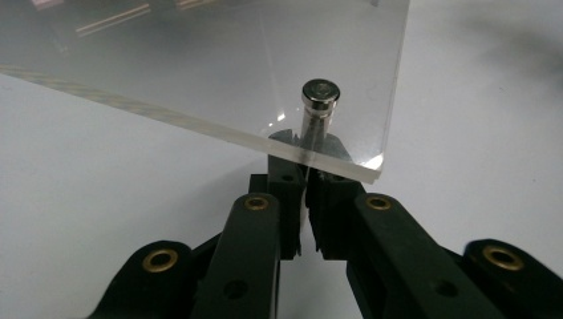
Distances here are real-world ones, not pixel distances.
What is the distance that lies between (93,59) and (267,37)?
0.098 metres

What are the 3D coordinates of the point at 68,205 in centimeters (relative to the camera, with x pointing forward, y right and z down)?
(10.3, -7.7, 1.6)

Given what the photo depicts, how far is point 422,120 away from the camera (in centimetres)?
17.2

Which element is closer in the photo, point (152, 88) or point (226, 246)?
point (226, 246)

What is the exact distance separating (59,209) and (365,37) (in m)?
0.207

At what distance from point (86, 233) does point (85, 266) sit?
1.1cm

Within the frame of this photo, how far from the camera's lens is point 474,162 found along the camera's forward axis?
6.31 inches

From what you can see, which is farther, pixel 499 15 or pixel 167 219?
pixel 499 15

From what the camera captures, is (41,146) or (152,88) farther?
(152,88)

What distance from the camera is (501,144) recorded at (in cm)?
17.5

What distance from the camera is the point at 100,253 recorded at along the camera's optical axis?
9.7 cm

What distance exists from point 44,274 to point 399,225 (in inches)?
4.18

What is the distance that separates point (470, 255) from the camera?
57mm

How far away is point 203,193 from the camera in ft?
0.382

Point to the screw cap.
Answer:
(320,93)

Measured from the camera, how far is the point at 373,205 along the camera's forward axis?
72 mm

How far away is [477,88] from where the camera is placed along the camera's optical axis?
0.205 meters

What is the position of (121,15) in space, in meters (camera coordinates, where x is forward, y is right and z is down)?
(0.167, -0.094, -0.084)
